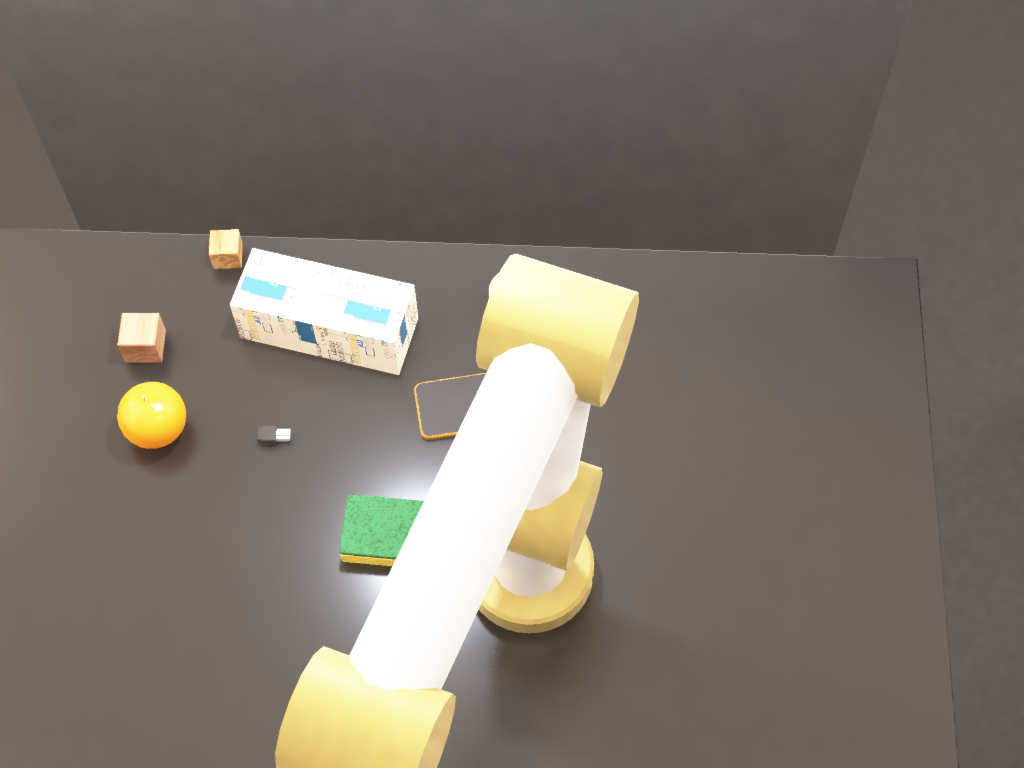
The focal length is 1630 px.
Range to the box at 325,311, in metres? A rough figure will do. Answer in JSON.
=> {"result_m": 1.8}
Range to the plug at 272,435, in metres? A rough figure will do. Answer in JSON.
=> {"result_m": 1.8}
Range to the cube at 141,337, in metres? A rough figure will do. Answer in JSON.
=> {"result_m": 1.8}
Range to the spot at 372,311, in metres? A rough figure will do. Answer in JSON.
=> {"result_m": 1.8}
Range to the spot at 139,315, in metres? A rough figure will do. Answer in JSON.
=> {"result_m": 1.8}
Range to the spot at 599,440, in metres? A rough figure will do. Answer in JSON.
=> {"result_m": 1.8}
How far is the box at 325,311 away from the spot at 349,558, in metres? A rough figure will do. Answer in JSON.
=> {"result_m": 0.3}
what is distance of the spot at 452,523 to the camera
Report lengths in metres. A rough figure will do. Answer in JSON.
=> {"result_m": 1.3}
